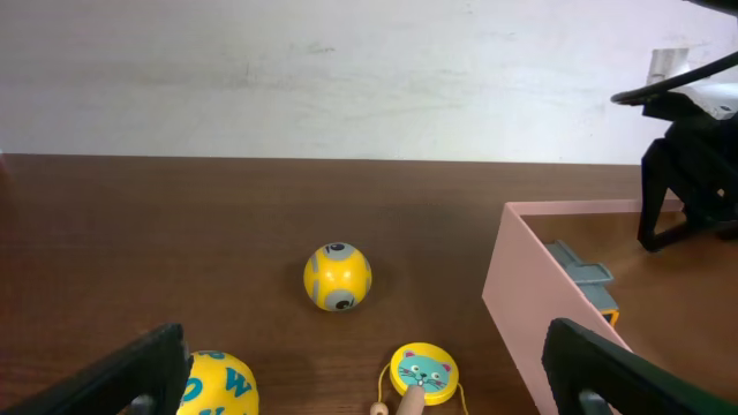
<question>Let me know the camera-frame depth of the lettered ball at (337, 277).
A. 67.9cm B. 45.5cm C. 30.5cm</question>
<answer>C</answer>
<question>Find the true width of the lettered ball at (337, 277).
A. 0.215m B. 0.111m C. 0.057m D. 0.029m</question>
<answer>C</answer>
